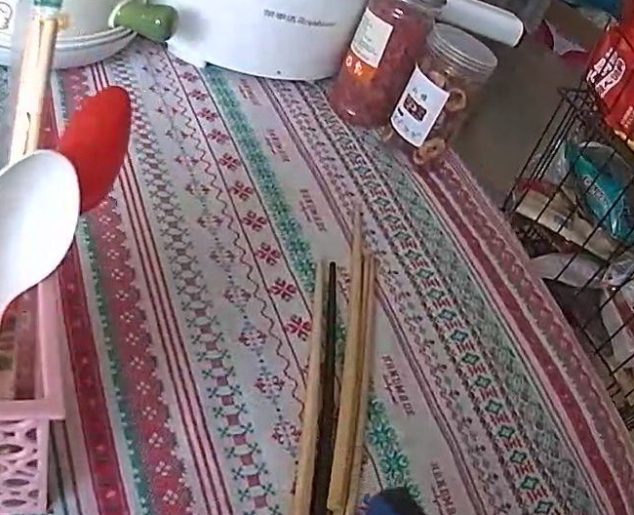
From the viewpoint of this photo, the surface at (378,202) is 18.1 in away.
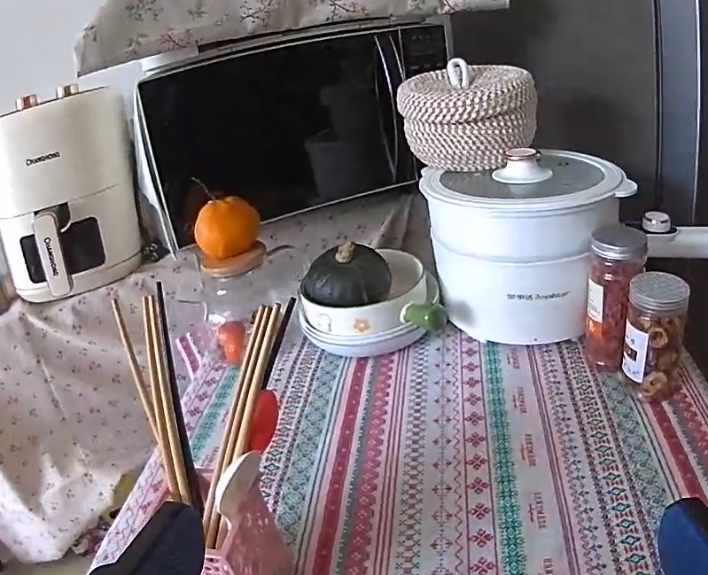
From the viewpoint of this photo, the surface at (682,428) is 16.8 in away.
